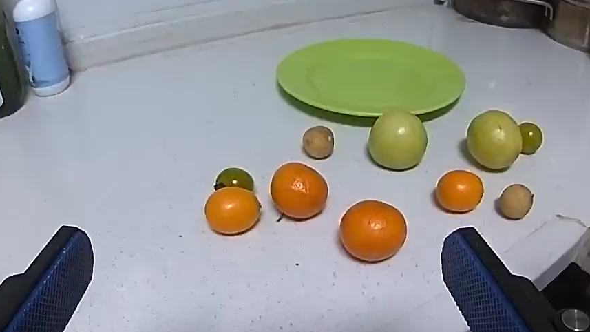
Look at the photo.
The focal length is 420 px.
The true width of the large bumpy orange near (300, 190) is 4.1 centimetres.
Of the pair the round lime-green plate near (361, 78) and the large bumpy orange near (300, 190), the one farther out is the round lime-green plate.
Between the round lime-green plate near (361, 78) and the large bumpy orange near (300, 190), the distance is 24.9 centimetres.
